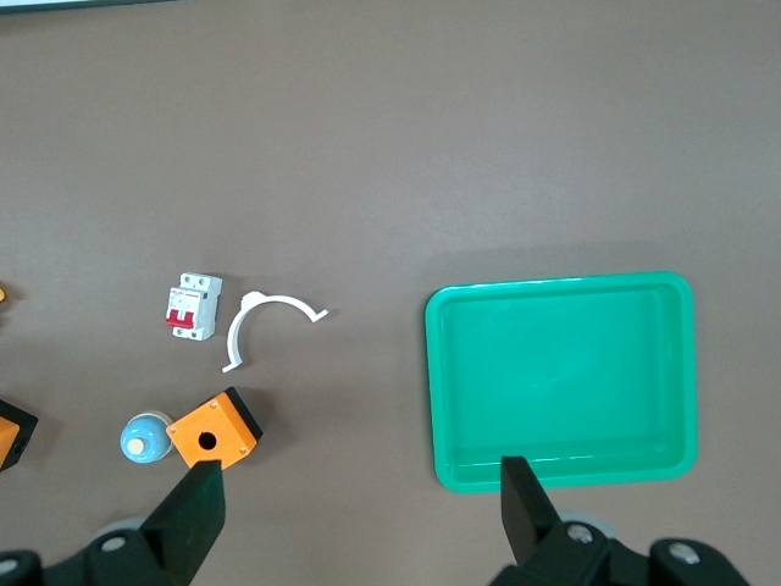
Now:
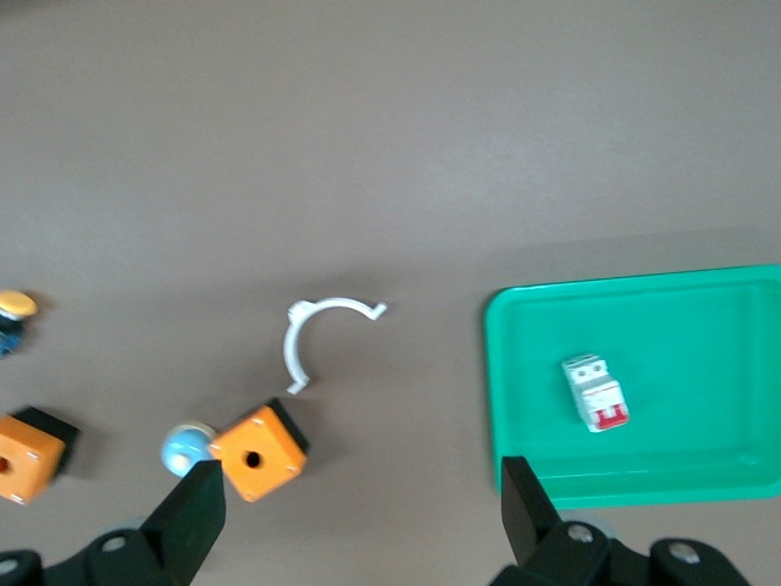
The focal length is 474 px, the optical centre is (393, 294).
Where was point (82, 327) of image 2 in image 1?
[49, 317]
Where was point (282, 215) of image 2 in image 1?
[246, 217]
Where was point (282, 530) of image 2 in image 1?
[232, 517]
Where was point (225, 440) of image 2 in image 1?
[181, 422]
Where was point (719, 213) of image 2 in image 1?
[624, 227]
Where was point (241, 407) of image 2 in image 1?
[198, 395]
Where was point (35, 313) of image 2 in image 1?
[4, 302]
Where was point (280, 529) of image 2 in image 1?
[230, 516]
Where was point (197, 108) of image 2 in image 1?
[173, 120]
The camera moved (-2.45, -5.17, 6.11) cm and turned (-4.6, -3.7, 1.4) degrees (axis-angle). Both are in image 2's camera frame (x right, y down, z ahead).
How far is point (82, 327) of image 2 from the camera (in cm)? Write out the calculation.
In image 1: (49, 317)
Lens distortion: small
With the camera's turn undone = (49, 317) rotated by (4.6, 3.7, -1.4) degrees = (94, 286)
Disparity in y = 286 − 327 = -41 px
Pixels from centre = 286 − 294 = -8 px
Depth = (focal length × move down − pixels from centre × move ahead) ÷ disparity = (474 × (-5.17) − (-8) × 6.11) ÷ (-41) = (-2450.58 − (-48.88)) ÷ (-41) = -2401.7 ÷ (-41) = 58.6 cm
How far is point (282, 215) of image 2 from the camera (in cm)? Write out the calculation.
In image 1: (246, 217)
Lens distortion: small
With the camera's turn undone = (246, 217) rotated by (4.6, 3.7, -1.4) degrees = (275, 182)
Disparity in y = 182 − 215 = -33 px
Pixels from centre = 182 − 294 = -112 px
Depth = (focal length × move down − pixels from centre × move ahead) ÷ disparity = (474 × (-5.17) − (-112) × 6.11) ÷ (-33) = (-2450.58 − (-684.32)) ÷ (-33) = -1766.26 ÷ (-33) = 53.5 cm
